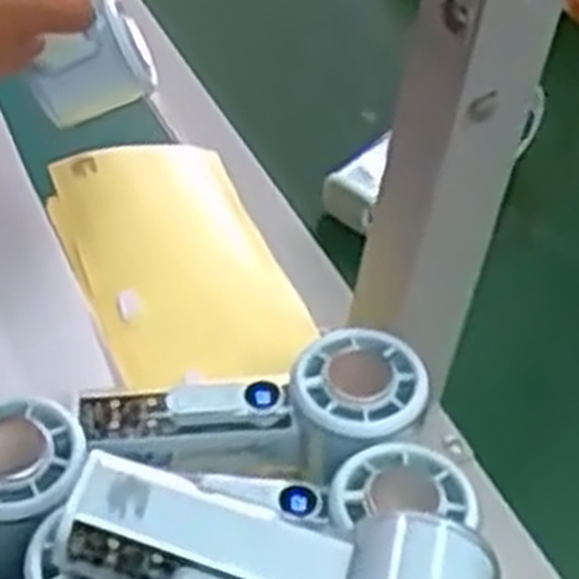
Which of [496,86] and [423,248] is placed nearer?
[496,86]

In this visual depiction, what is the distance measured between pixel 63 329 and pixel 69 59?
5.54 inches

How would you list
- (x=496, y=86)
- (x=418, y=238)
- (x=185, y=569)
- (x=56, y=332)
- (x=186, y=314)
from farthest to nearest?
(x=186, y=314), (x=56, y=332), (x=418, y=238), (x=496, y=86), (x=185, y=569)

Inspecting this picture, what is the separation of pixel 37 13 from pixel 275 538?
231 mm

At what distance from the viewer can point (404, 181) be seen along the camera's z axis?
1.683 feet

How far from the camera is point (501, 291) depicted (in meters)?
1.068

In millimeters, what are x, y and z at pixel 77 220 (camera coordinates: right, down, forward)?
(-121, -39, 697)

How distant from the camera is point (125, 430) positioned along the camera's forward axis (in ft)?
1.754

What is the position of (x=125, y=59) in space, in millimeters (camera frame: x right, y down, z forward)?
(-88, -124, 653)

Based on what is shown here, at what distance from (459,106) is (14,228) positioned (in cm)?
26.3

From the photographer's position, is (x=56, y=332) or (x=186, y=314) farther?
(x=186, y=314)

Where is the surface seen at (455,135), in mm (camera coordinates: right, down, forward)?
(64, -60, 480)

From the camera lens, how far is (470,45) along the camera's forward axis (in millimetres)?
453

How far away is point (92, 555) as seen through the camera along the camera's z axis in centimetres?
43.4

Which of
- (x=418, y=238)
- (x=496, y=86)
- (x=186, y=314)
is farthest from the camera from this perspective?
(x=186, y=314)

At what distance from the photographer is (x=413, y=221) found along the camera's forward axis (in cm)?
52.1

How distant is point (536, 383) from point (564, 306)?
7.3 centimetres

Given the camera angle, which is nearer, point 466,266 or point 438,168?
point 438,168

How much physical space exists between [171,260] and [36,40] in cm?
23.0

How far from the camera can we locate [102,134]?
69.1 centimetres

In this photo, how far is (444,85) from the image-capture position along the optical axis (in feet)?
1.561

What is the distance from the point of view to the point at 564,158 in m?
1.005

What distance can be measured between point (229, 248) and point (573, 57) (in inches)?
14.64
